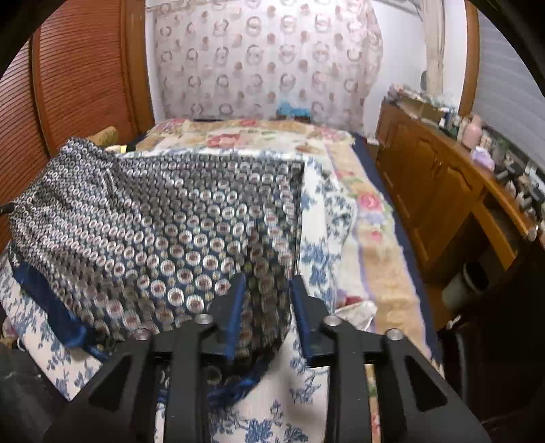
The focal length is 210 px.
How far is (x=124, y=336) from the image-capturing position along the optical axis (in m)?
0.136

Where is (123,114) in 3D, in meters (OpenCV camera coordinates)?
(-0.965, -0.754, 1.018)

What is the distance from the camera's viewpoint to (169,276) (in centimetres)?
18.5

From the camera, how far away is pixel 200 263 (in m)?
0.201

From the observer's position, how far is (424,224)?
3.454ft

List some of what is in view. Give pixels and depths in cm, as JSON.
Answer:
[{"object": "wooden cabinet", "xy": [436, 191], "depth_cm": 91.8}, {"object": "blue-flowered sheet", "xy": [320, 218], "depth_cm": 25.4}]

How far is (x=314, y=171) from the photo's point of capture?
13.17 inches

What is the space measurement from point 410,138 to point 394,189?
460 mm

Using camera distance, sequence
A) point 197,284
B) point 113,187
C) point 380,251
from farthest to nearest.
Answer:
1. point 380,251
2. point 113,187
3. point 197,284

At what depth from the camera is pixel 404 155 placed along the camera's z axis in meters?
1.303

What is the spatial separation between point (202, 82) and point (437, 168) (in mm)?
2166

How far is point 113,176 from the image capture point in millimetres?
315

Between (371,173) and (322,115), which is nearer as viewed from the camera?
(371,173)

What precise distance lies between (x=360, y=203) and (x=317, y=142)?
595mm

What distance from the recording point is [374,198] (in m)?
0.750

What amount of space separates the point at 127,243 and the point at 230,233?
0.128 meters

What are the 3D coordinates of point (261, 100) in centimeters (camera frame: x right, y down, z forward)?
(-5.9, -124.4, 181.1)

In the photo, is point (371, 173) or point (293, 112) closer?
point (371, 173)
